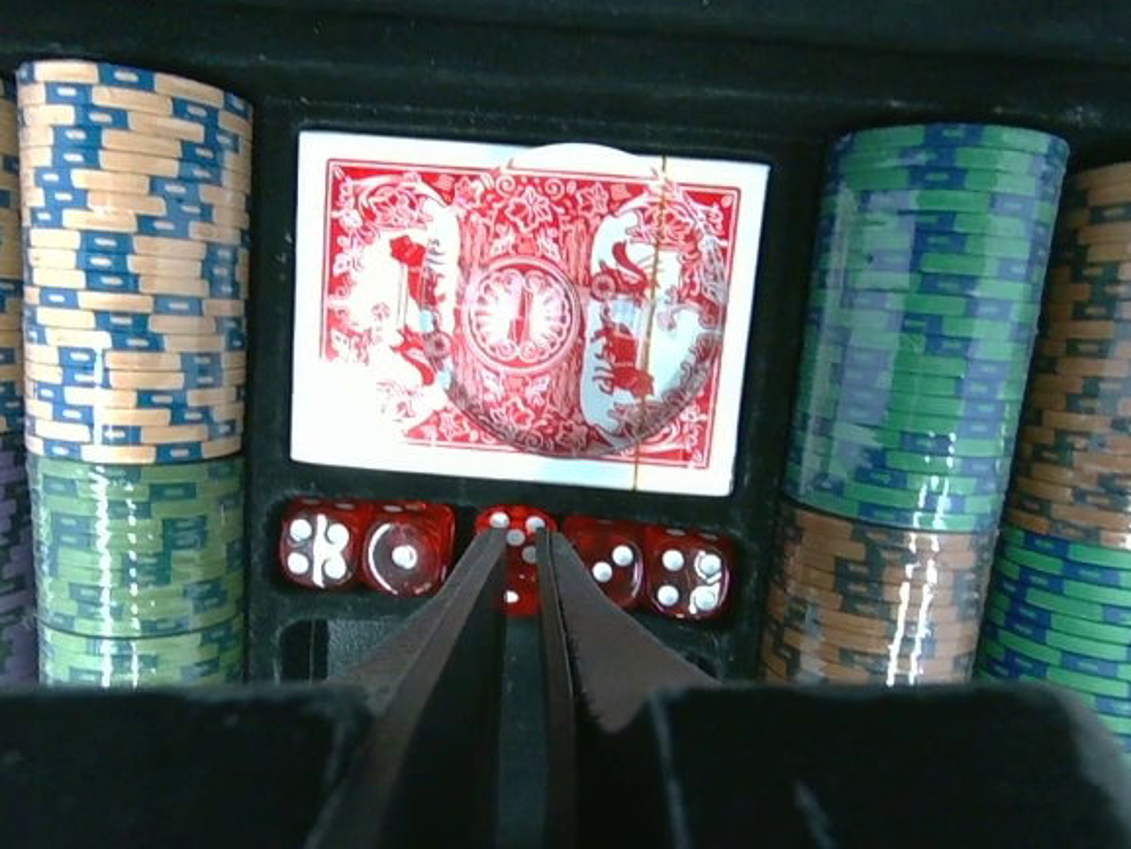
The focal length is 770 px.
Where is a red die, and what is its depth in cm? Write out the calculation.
Pixel: (687, 563)
Edge pixels: (687, 532), (687, 618)
Size in the image = 618 - 532 = 86 px
Real size ~ 1.8 cm
Depth = focal length * real size / size in the image = 770 * 1.8 / 86 = 16.1 cm
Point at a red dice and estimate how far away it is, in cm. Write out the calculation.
Pixel: (408, 546)
Edge pixels: (407, 502), (407, 595)
Size in the image = 595 - 502 = 93 px
Real size ~ 2.0 cm
Depth = focal length * real size / size in the image = 770 * 2.0 / 93 = 16.6 cm
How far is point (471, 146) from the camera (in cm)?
14.5
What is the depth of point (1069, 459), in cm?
14.1
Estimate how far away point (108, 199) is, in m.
0.129
